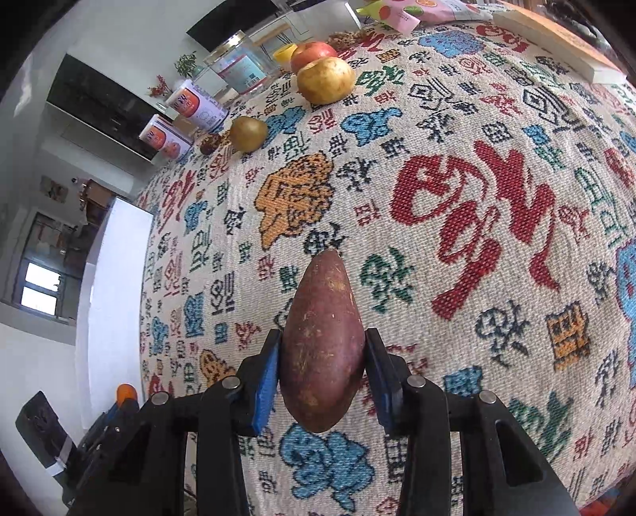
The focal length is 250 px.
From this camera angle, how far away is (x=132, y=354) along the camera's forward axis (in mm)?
291

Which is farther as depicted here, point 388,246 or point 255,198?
point 255,198

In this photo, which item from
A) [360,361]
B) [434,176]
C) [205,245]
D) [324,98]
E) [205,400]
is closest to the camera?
[205,400]

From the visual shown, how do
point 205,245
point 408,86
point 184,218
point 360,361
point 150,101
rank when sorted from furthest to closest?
point 150,101 > point 184,218 > point 205,245 > point 408,86 > point 360,361

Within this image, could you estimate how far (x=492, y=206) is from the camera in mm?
125

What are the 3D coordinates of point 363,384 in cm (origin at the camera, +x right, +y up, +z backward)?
(2.6, -6.8, -13.7)

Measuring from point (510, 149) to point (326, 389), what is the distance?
0.197 meters

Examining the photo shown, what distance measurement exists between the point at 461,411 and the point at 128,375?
420mm

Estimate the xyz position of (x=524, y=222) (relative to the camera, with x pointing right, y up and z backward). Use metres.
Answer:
(0.126, 0.032, -0.111)

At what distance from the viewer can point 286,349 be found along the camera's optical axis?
0.328ft

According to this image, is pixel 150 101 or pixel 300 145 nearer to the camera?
pixel 300 145

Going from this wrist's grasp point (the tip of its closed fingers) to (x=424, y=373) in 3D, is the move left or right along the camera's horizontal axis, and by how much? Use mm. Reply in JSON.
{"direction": "right", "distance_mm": 57}

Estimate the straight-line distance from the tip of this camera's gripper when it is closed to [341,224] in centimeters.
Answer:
8.8

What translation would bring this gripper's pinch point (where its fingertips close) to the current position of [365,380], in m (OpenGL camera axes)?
(0.026, -0.028, -0.008)

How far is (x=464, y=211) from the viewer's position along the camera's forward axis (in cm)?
13.4

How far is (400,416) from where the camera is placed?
0.064m

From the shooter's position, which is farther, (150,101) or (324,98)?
(150,101)

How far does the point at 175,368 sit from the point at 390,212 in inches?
11.18

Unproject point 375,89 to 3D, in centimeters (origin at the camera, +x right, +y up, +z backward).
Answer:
(5.8, 19.7, -20.3)

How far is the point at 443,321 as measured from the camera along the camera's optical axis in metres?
0.126

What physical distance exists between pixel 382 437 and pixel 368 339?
0.074 meters

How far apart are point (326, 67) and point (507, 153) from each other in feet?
0.617

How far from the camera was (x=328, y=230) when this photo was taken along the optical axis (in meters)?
0.182

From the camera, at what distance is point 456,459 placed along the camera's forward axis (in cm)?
9.4

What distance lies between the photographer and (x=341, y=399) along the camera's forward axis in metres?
0.090

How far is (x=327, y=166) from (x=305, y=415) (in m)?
0.190

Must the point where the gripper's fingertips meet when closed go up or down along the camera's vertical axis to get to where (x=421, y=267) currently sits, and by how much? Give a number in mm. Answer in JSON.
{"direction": "up", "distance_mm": 40}
